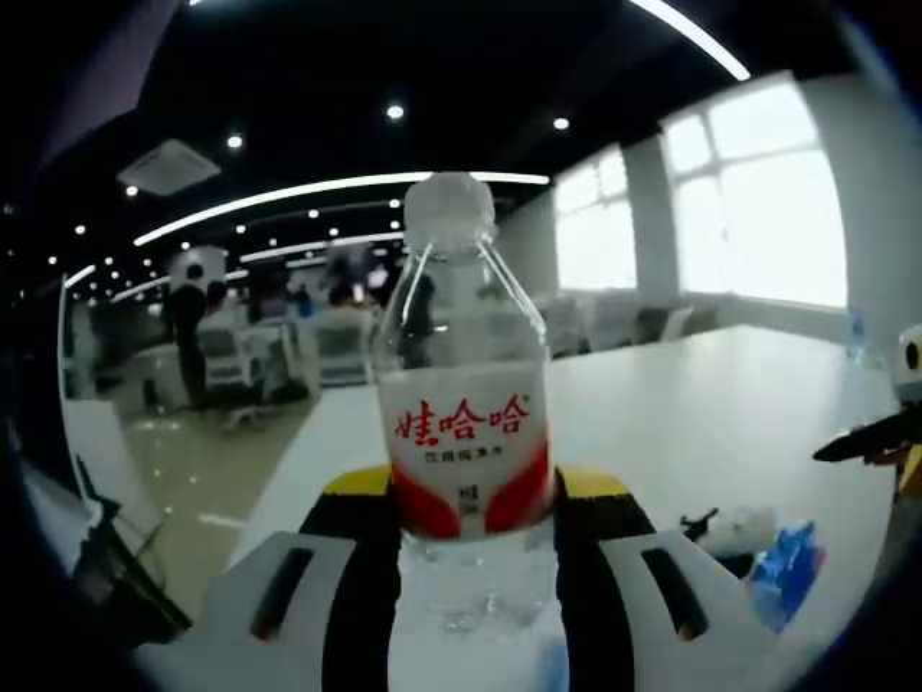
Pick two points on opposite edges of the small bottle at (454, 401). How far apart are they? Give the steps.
True span ≈ 4.5 cm
Opposite edges: (380, 408), (544, 394)
Span in pixels = √((544 - 380)² + (408 - 394)²) = 165 px
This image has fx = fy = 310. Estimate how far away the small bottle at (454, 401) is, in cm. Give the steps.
Depth = focal length × true span / span in pixels = 310 × 4.5 / 165 = 8.5 cm
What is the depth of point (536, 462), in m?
0.078
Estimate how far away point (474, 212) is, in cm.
9.1
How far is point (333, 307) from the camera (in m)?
2.251
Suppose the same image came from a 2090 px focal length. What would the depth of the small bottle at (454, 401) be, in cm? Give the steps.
Depth = focal length × true span / span in pixels = 2090 × 4.5 / 165 = 57.0 cm
